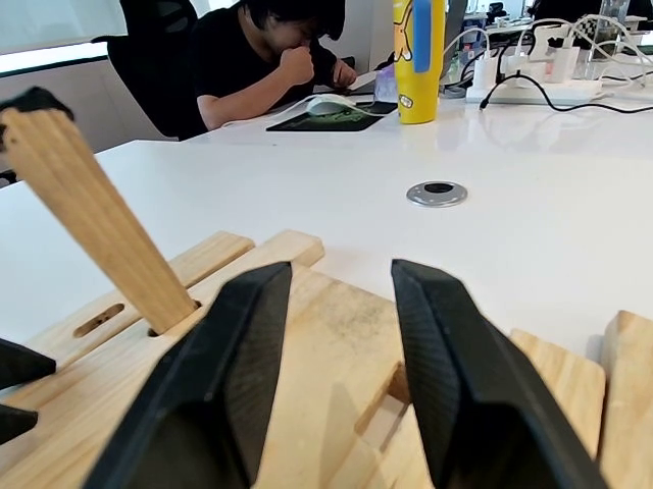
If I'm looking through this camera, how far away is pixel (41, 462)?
Estimated at 4.6 inches.
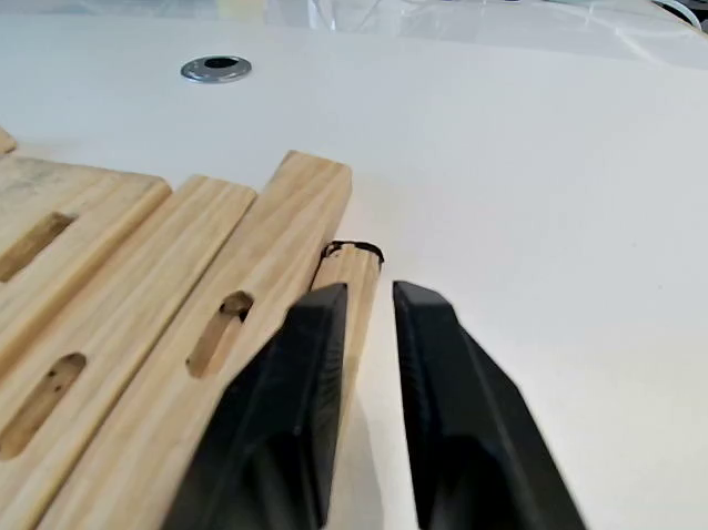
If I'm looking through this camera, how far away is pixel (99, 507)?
Estimated at 3.0 inches.
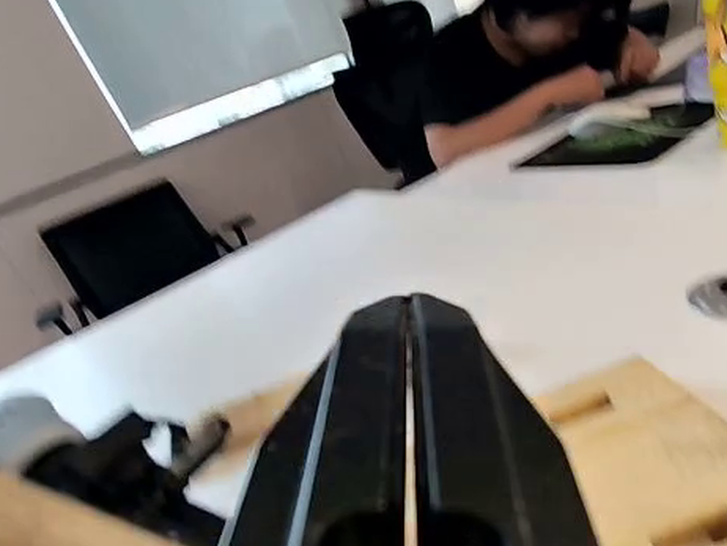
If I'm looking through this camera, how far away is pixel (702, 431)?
Estimated at 8.3 inches.
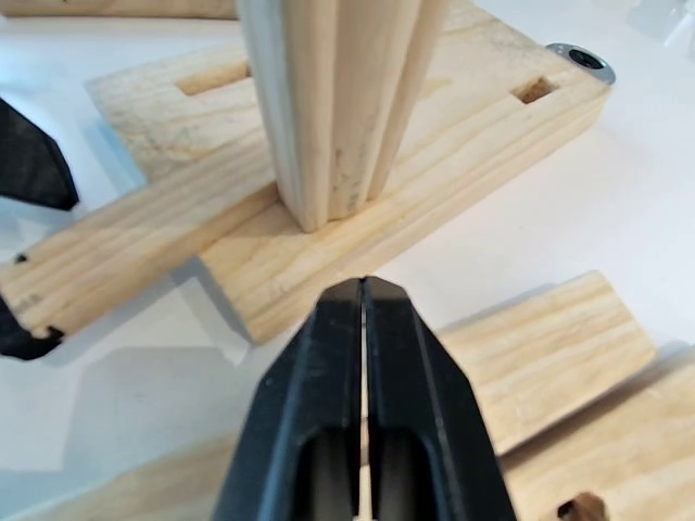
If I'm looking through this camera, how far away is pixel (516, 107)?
Estimated at 6.6 inches.
